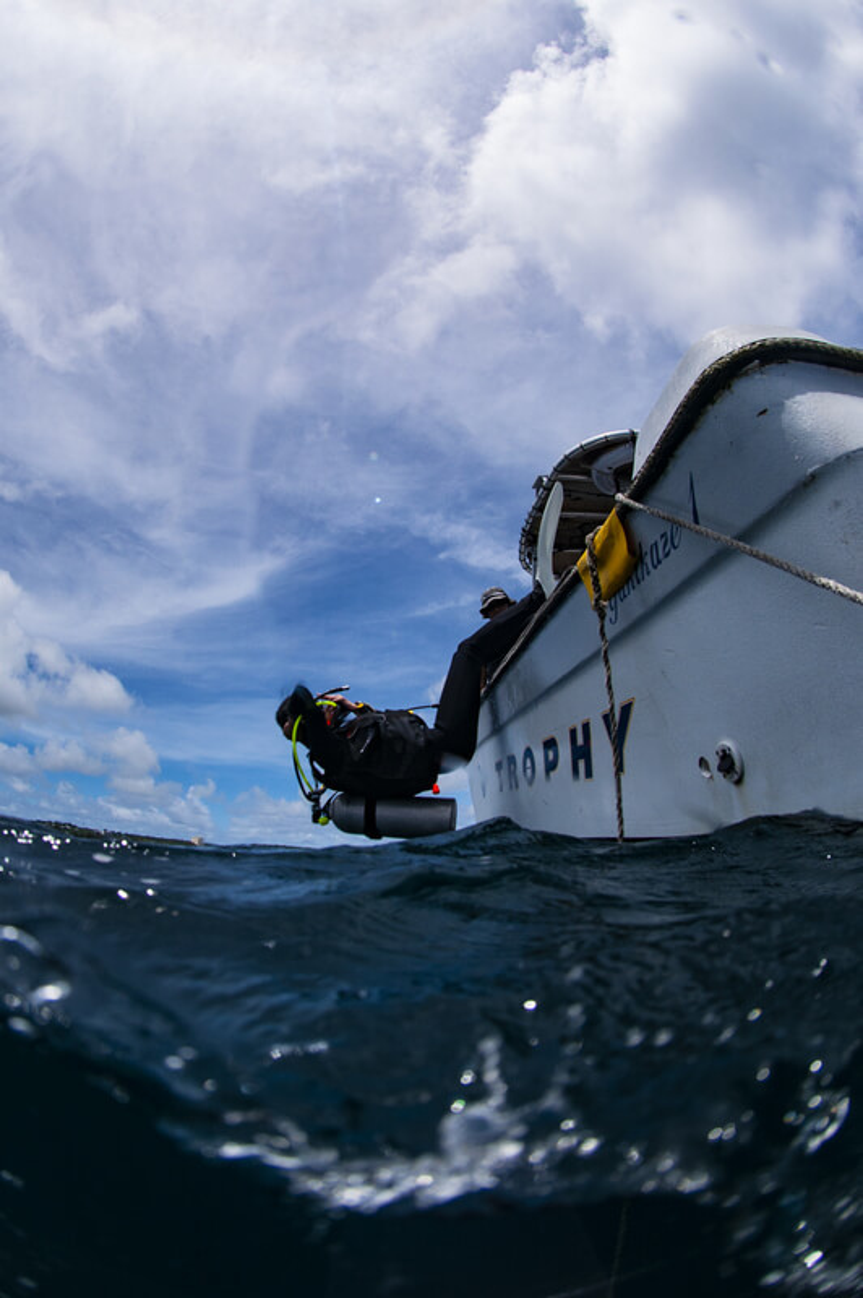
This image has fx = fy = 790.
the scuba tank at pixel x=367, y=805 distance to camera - 383 centimeters.
